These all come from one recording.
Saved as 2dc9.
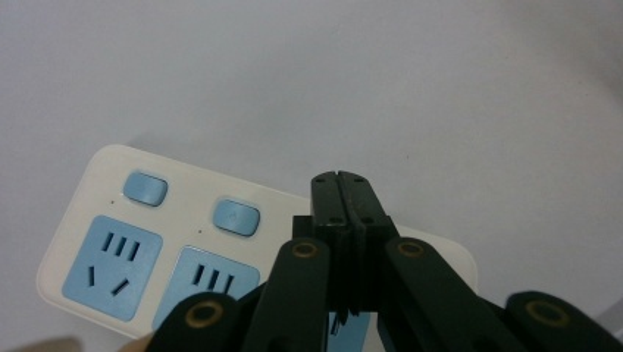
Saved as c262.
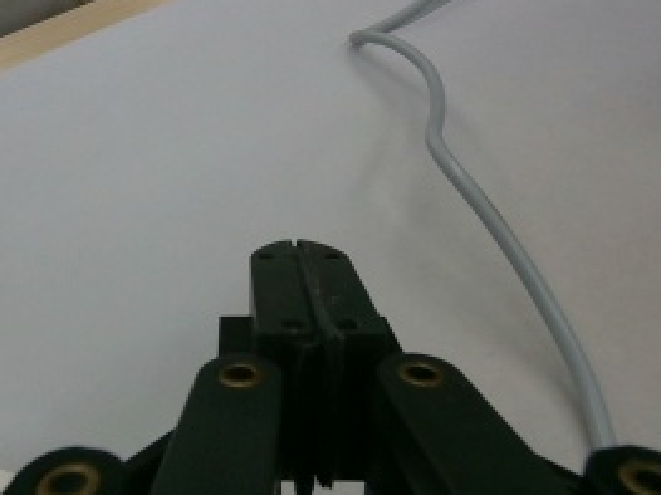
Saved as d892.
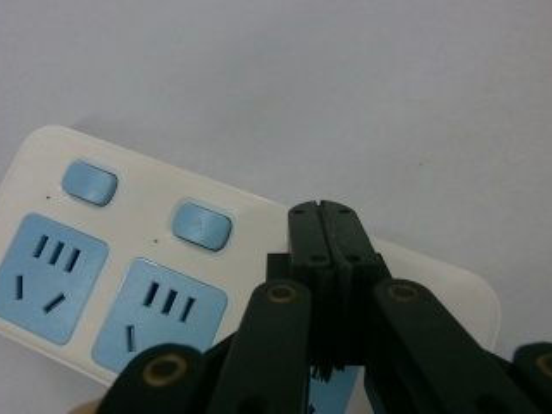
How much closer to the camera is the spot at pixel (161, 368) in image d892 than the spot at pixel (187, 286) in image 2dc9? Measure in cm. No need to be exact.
6 centimeters
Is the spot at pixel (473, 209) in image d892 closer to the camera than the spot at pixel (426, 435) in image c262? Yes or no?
no
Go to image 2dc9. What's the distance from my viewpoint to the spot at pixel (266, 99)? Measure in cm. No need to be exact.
approx. 17 centimeters
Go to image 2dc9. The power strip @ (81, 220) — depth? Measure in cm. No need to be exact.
approx. 13 centimeters
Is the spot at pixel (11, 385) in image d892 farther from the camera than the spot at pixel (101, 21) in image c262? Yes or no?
no
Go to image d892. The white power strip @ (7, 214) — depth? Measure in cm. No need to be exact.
approx. 13 centimeters
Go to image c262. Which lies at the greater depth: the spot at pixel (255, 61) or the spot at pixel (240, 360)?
the spot at pixel (255, 61)
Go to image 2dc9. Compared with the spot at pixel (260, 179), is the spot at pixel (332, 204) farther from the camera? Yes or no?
no
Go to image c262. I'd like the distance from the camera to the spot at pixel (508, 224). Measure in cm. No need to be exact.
approx. 28 centimeters
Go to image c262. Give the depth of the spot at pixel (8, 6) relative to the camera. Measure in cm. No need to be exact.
approx. 195 centimeters
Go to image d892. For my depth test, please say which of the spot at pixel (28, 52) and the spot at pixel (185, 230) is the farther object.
the spot at pixel (28, 52)
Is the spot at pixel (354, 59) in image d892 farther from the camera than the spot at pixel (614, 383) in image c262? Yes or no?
no
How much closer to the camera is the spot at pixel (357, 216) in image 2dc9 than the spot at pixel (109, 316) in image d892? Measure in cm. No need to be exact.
4 centimeters
